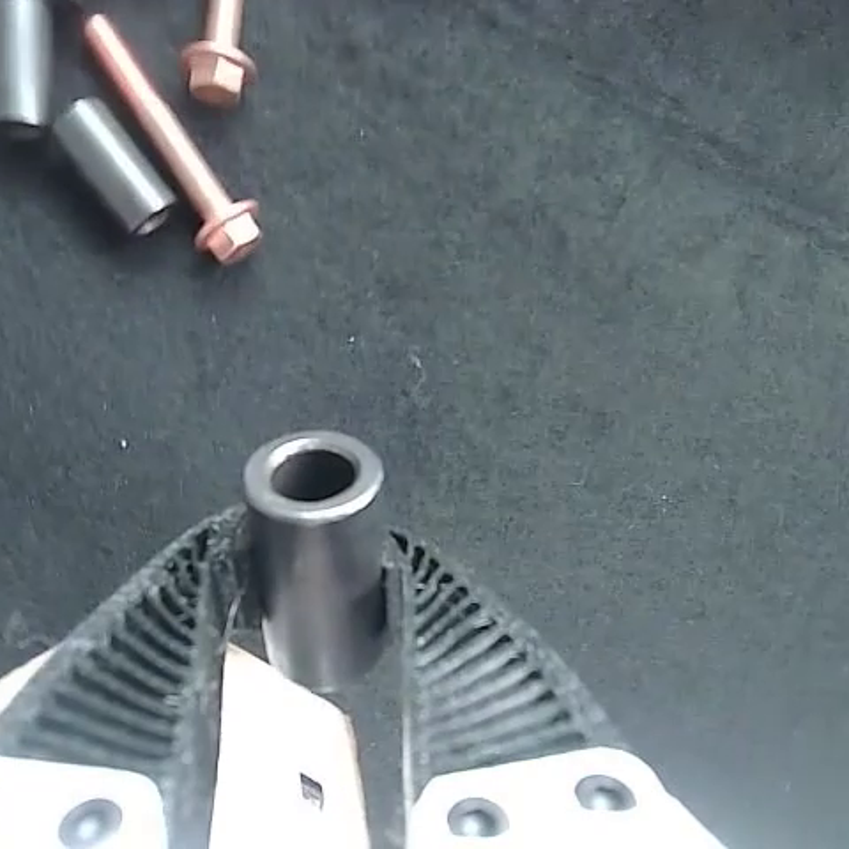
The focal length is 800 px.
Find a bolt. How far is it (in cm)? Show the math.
Pixel: (172, 149)
Edges: (122, 36), (243, 258)
Size in pixels = sqrt((243 - 122)**2 + (258 - 36)**2) = 253 px
Real size ~ 7.2 cm
Distance from the camera = focal length * real size / size in pixels = 800 * 7.2 / 253 = 22.8 cm
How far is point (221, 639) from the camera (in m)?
0.11
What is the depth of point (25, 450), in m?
0.23
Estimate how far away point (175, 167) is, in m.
0.23
